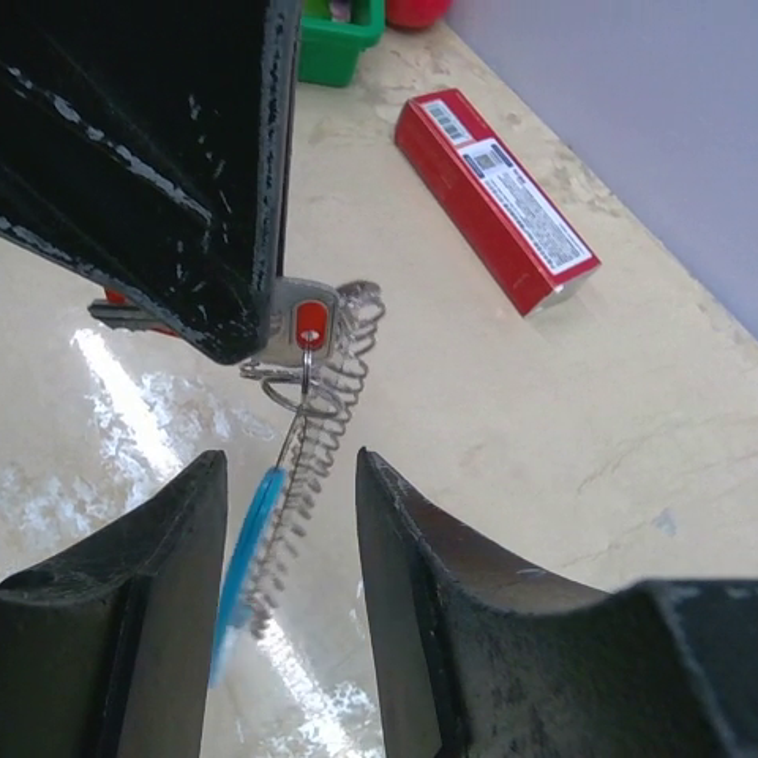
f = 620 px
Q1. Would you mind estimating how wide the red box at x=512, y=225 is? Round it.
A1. 0.06 metres

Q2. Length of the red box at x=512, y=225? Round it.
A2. 0.19 metres

